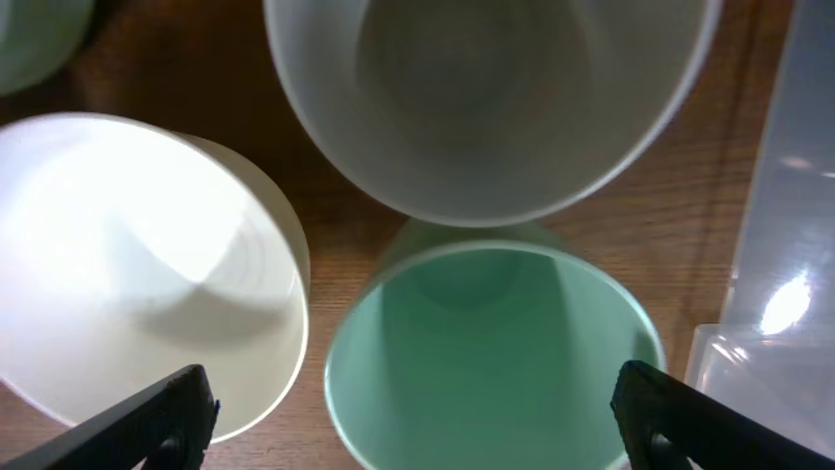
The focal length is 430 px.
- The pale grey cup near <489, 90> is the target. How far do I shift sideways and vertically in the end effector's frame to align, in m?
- Move 0.026 m right and 0.052 m up.
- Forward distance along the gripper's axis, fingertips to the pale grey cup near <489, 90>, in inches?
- 3.6 in ahead.
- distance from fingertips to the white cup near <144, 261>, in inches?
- roughly 5.7 in
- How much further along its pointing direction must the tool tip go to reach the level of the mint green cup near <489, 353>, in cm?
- Roughly 5.5 cm.
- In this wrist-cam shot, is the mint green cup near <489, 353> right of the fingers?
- Yes.
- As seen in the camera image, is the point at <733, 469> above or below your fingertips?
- The point at <733, 469> appears below the fingertips in the camera image.
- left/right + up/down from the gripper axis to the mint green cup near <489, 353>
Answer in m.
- Shift 0.028 m right and 0.039 m down.
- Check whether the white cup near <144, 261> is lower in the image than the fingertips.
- No.
